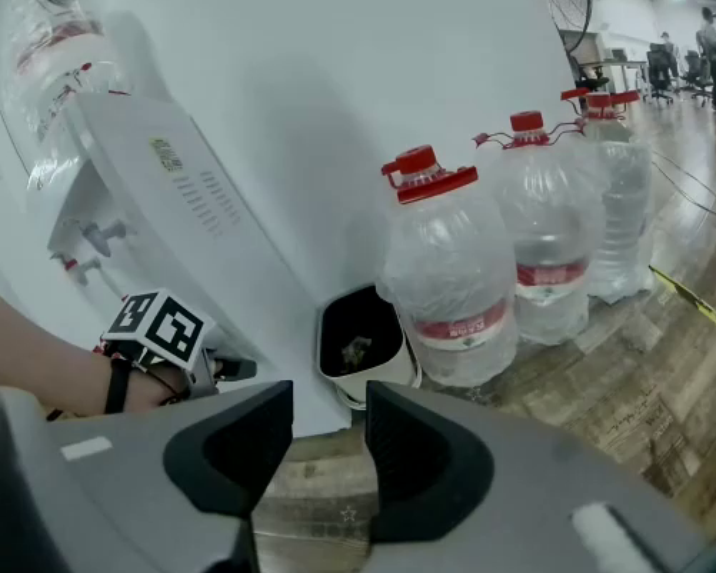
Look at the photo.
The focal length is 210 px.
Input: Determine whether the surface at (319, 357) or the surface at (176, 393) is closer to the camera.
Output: surface at (176, 393)
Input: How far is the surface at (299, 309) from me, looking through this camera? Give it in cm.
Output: 51.3
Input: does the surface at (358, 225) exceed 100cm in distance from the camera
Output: no
